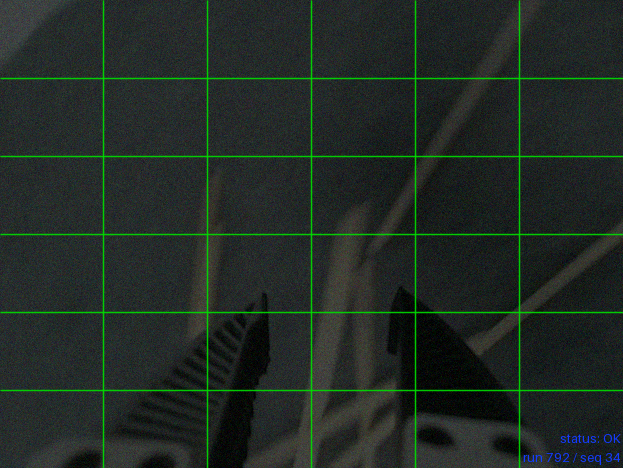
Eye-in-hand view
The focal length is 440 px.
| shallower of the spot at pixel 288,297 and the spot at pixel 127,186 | spot at pixel 288,297 |
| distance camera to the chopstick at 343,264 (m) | 0.241 |
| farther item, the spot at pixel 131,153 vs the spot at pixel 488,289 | spot at pixel 131,153 |
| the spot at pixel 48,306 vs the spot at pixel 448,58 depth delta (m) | 0.052 |
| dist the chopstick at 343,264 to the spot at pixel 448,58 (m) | 0.126 |
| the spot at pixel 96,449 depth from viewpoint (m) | 0.071 |
